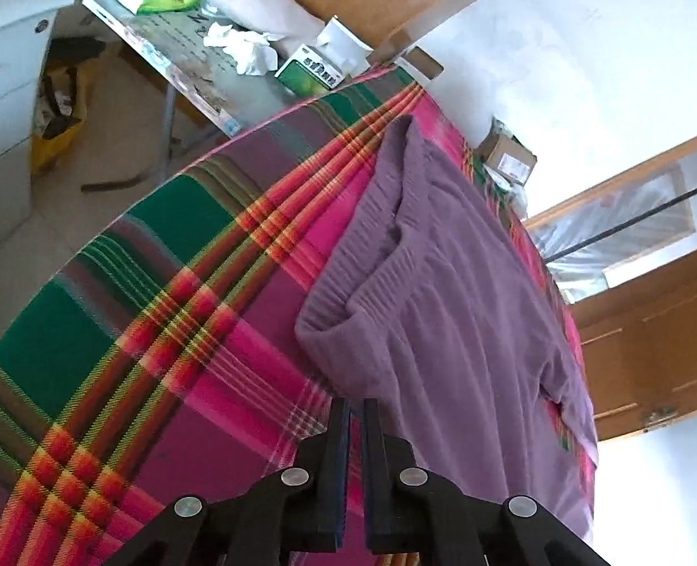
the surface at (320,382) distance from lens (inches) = 5.8
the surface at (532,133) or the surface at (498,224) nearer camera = surface at (498,224)
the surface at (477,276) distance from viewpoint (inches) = 11.2
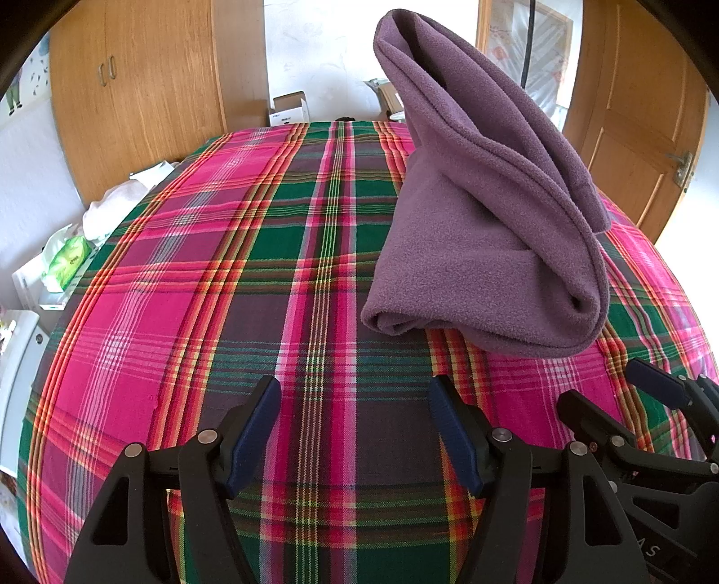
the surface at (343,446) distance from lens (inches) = 4.4
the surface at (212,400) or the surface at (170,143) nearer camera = surface at (212,400)
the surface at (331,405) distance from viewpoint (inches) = 4.9
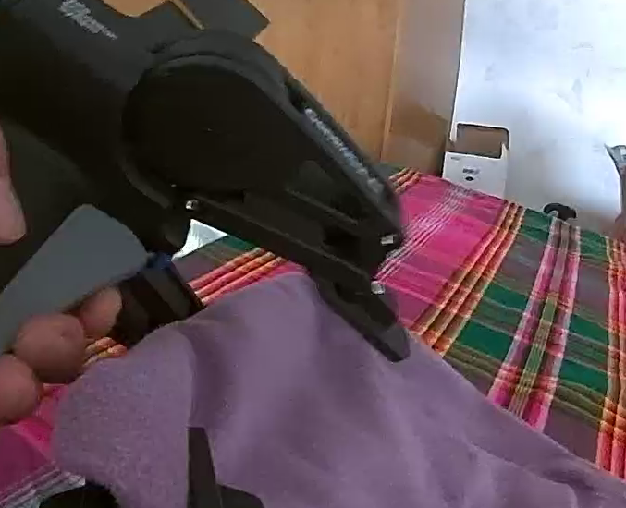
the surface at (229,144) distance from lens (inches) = 5.2
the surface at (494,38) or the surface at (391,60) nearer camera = surface at (391,60)
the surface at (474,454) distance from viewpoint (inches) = 8.4
